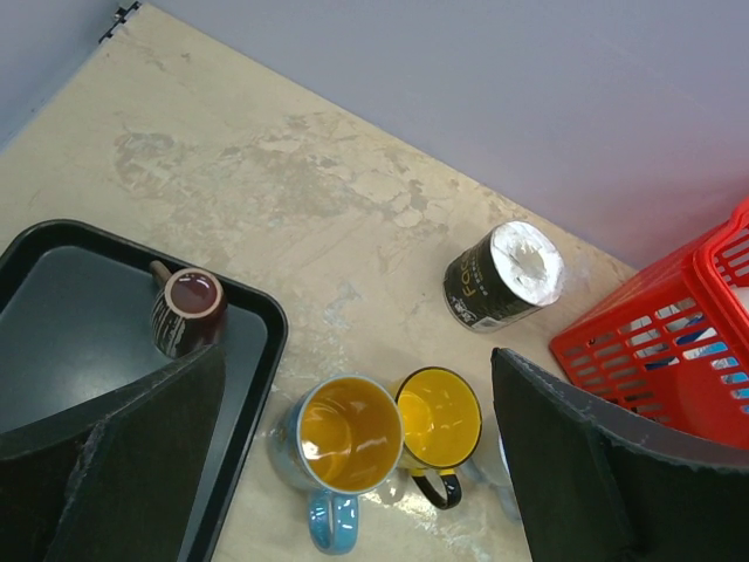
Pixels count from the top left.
> After mirroring the image left-to-right, on which side of the gripper, left or right, would the yellow mug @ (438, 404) sit?
left
> Which way should the gripper move sideways to bump into the yellow mug, left or right, from the camera's view?
right
